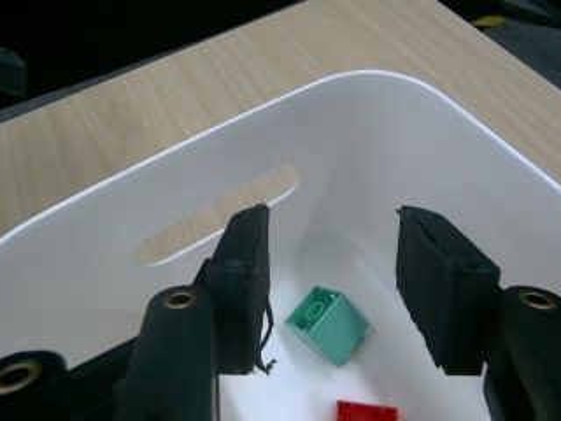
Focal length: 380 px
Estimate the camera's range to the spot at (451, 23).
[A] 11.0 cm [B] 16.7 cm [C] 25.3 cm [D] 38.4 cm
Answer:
D
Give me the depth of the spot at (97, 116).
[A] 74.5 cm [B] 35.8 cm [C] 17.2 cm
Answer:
B
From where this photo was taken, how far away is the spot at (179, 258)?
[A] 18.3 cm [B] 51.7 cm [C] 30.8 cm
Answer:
A
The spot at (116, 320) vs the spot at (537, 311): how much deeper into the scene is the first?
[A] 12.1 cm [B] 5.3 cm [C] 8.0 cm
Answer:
A
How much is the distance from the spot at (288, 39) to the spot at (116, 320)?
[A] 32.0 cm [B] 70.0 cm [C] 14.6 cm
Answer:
A
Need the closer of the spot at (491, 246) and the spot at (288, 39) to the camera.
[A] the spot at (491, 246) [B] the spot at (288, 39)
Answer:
A
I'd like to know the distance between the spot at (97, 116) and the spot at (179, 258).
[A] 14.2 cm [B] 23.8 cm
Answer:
B
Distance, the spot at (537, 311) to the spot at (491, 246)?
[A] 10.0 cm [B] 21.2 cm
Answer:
A
